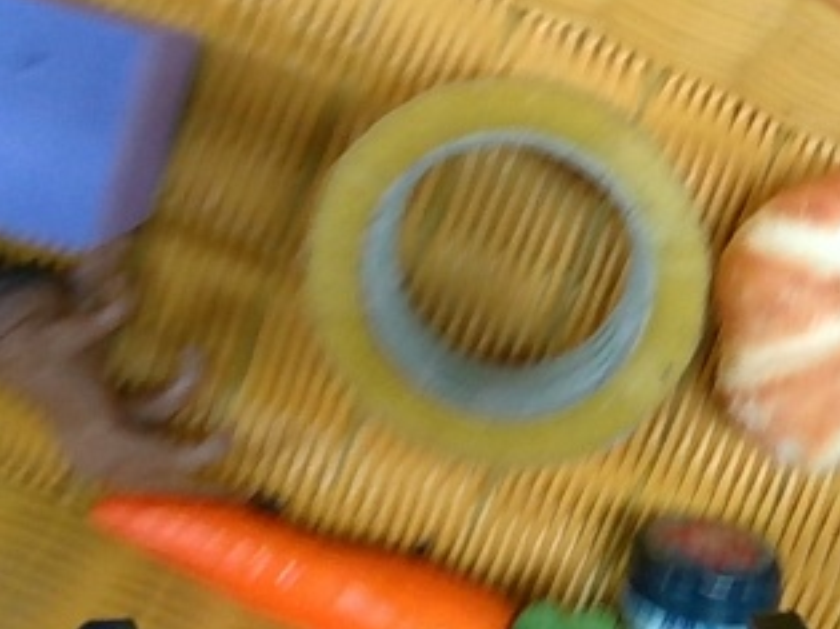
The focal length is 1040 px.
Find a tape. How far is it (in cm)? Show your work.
Pixel: (558, 409)
Opposite edges: (308, 273), (708, 273)
Apparent size = 708 - 308 = 400 px
True size ~ 11.0 cm
Depth = focal length * true size / apparent size = 1040 * 11.0 / 400 = 28.6 cm
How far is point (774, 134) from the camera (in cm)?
32.4
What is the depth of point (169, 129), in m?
0.32
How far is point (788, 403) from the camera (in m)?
0.29
